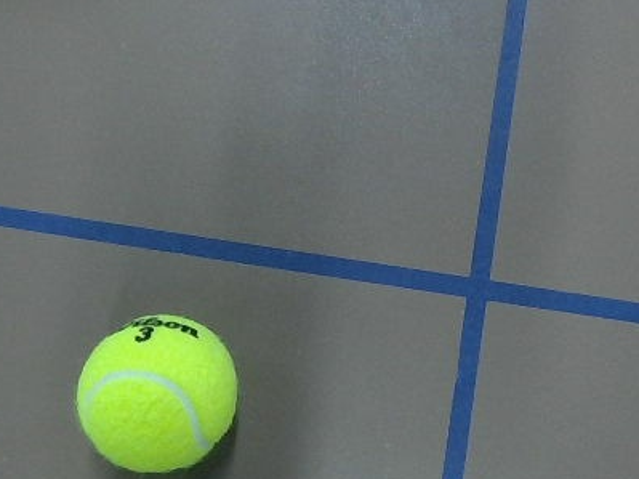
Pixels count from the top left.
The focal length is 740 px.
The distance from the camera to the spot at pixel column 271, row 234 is 37.4 cm.
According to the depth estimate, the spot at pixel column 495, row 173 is 37.3 cm from the camera.
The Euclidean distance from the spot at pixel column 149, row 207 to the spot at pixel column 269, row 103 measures 8.1 cm.
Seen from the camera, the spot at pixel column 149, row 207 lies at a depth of 37.7 cm.
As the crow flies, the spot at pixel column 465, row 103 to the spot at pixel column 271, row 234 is 12.0 cm.
